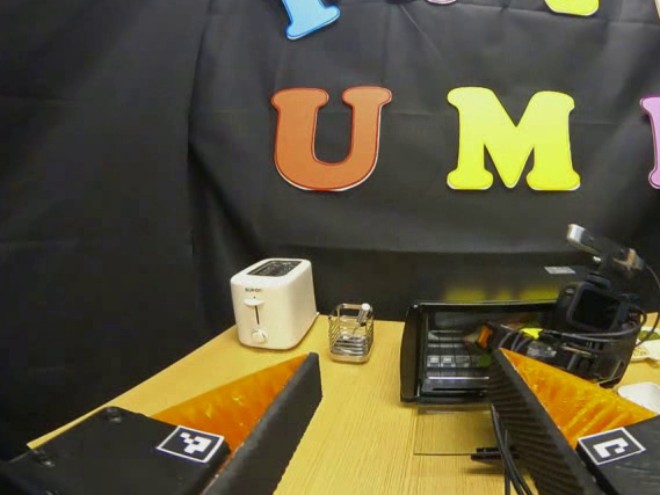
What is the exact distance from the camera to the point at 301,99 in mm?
879

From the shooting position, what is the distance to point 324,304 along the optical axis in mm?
930

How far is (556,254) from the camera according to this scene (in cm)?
76.7

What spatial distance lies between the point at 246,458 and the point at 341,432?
42.2 centimetres

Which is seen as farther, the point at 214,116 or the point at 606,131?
the point at 214,116

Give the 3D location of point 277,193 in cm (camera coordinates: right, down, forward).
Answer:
(-13.6, -15.3, 93.0)

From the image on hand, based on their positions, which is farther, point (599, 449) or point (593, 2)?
point (593, 2)

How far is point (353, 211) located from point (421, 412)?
0.554 metres

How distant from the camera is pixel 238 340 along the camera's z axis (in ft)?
2.367

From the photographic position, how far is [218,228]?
3.326ft

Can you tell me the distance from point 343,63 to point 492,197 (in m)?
0.544

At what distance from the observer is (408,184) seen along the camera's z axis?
845mm

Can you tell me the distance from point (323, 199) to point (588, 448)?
0.864m

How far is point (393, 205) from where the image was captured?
858 mm

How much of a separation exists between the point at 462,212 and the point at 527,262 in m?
0.211

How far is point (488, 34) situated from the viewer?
0.744 metres

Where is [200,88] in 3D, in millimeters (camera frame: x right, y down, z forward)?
(-394, -484, 921)

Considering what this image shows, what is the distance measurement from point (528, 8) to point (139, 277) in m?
1.302

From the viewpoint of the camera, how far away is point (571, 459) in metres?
0.062

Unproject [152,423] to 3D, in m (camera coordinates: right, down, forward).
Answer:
(-0.053, 0.057, 0.085)

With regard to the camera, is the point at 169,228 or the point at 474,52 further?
the point at 169,228
